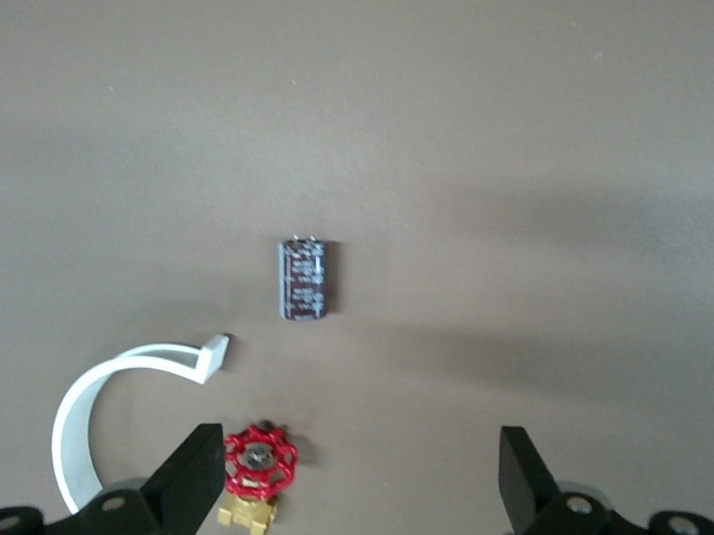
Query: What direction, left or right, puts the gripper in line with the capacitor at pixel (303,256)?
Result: Left
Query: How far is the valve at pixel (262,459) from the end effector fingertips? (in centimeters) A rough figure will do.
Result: Approximately 16 cm
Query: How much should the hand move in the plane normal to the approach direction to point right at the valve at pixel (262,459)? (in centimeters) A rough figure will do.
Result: Left: 7 cm, down: 7 cm
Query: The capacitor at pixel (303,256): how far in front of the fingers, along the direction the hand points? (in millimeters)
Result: Approximately 114 mm
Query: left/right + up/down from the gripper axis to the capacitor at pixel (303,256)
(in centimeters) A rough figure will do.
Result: Left: 4 cm, up: 6 cm
